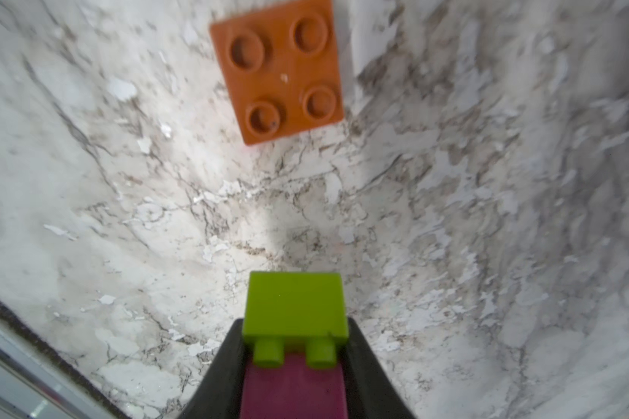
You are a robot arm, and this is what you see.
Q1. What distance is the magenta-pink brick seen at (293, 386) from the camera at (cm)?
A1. 7.5 centimetres

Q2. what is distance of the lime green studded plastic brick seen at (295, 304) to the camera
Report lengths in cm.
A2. 8.1 centimetres

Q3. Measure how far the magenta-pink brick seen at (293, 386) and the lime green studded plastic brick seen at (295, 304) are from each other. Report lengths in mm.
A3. 21 millimetres

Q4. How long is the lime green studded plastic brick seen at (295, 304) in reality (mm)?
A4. 32 millimetres

